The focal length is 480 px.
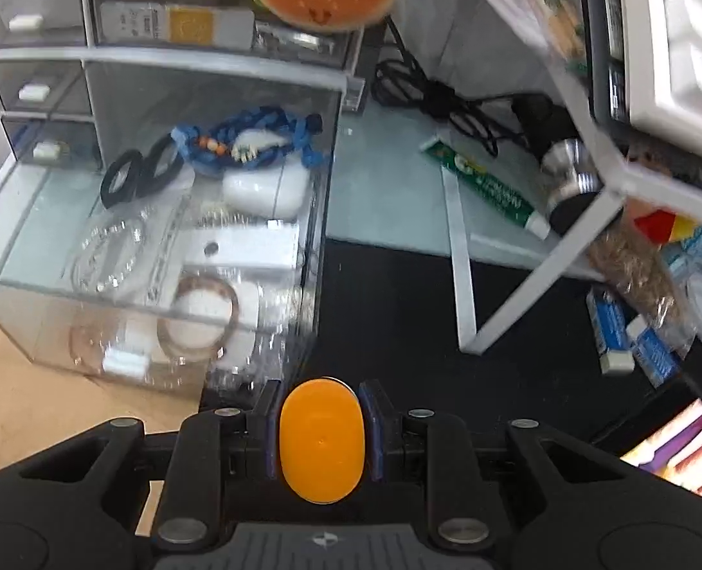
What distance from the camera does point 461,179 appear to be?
0.34 m

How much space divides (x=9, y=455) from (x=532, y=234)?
0.35 meters

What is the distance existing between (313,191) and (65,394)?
0.17 meters

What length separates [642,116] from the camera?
114 mm

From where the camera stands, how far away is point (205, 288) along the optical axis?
0.671 feet

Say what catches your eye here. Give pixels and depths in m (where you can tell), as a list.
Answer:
- drawer (11, 254): 0.232 m
- orange cap (322, 441)

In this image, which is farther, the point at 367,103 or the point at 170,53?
the point at 367,103

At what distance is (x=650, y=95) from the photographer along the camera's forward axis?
0.357 ft

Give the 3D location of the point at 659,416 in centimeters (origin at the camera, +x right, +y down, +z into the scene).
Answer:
(15.3, 6.5, 19.3)

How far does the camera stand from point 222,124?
0.815 ft

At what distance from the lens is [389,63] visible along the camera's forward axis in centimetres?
34.2

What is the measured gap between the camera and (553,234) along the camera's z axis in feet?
1.07

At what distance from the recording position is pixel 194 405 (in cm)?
21.5

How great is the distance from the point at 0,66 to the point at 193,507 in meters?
0.28

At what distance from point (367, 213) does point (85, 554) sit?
27.2cm

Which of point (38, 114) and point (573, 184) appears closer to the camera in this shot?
point (573, 184)

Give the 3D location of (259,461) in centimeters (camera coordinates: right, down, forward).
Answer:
(-1.8, 3.5, 9.0)

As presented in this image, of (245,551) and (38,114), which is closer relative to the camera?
(245,551)
